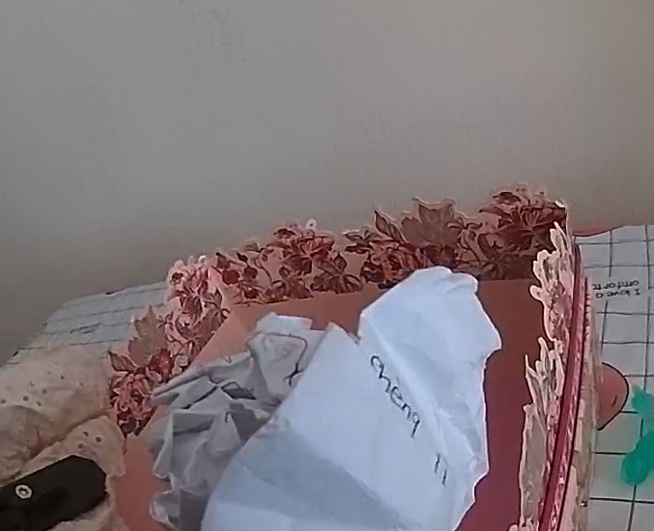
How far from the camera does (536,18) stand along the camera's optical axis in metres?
0.453

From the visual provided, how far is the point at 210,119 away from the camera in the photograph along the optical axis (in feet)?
1.940

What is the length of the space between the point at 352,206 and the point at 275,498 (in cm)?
51.3

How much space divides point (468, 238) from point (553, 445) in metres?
0.146

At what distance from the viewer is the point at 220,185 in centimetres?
63.0

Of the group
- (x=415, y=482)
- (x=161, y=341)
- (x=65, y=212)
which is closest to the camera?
(x=415, y=482)

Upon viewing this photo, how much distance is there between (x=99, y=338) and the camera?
2.137 feet

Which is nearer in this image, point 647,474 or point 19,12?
point 647,474

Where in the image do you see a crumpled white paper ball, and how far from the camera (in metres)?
(350, 482), 0.088 metres

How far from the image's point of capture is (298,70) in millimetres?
538

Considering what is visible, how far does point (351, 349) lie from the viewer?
0.098 meters

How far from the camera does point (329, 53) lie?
52.0 centimetres

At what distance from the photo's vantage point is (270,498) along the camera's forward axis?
3.53 inches

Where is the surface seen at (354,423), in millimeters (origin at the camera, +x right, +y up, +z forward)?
(4, -25, 92)

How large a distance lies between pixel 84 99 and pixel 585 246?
0.535m

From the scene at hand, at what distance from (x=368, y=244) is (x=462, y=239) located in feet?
0.170

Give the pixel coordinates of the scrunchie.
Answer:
(62, 404)

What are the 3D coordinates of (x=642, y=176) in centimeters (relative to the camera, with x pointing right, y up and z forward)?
(27.6, 9.2, 47.3)

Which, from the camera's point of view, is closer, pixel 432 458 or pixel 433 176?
pixel 432 458
